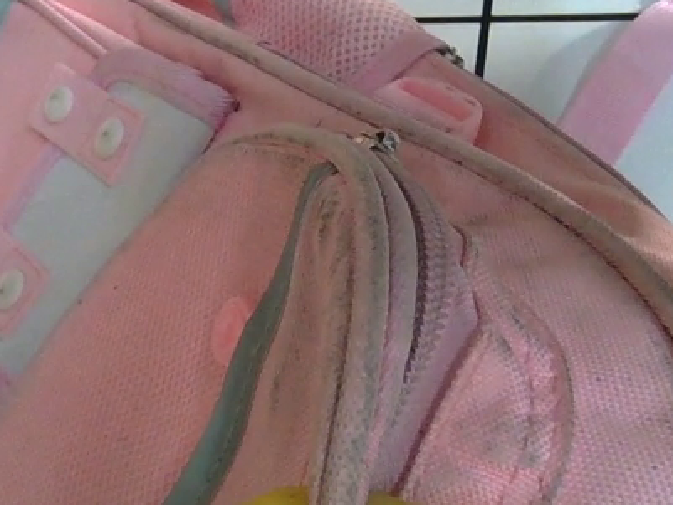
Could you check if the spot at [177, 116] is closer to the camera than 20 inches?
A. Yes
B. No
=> A. Yes
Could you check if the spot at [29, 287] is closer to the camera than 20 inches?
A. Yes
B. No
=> A. Yes
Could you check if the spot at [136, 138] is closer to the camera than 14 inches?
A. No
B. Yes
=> B. Yes
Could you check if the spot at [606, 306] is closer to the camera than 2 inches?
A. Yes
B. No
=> B. No
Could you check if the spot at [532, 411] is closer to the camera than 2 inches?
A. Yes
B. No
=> B. No
